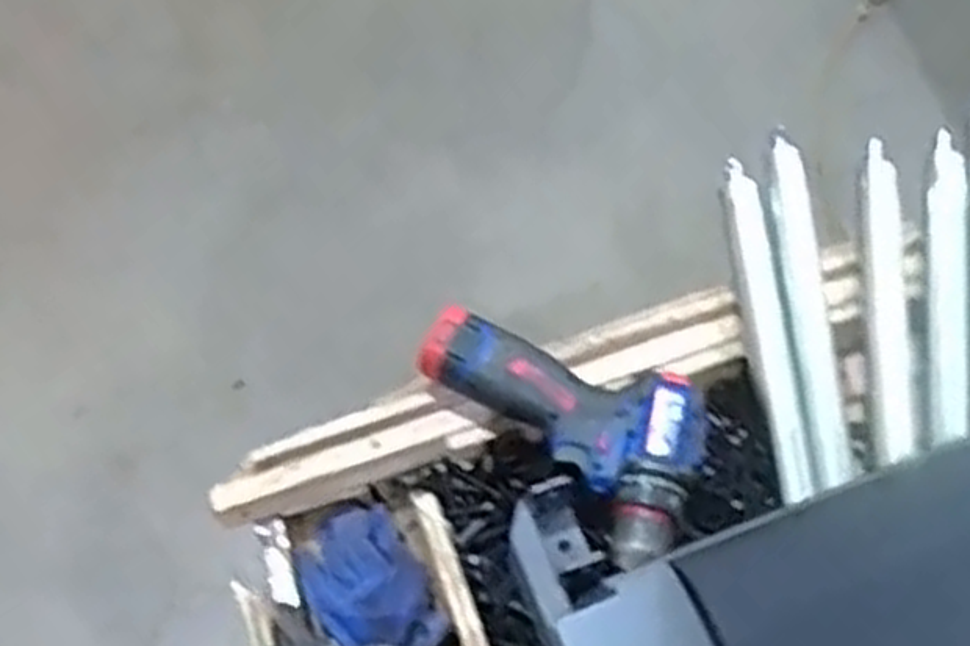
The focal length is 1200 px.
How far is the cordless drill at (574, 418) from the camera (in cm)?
82.7
